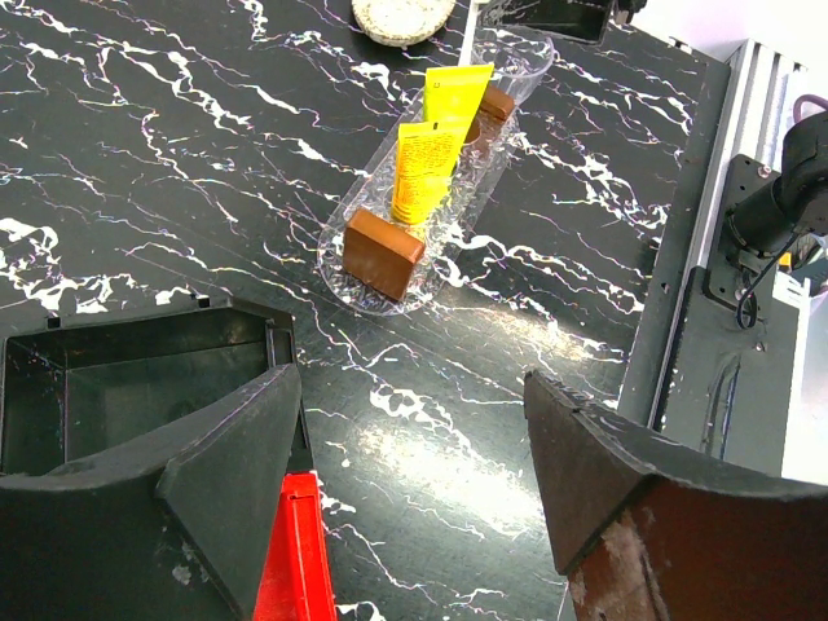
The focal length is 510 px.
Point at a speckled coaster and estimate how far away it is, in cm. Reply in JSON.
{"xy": [392, 22], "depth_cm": 55.3}
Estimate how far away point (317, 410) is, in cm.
40.0
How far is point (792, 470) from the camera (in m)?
0.455
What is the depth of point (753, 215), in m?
0.502
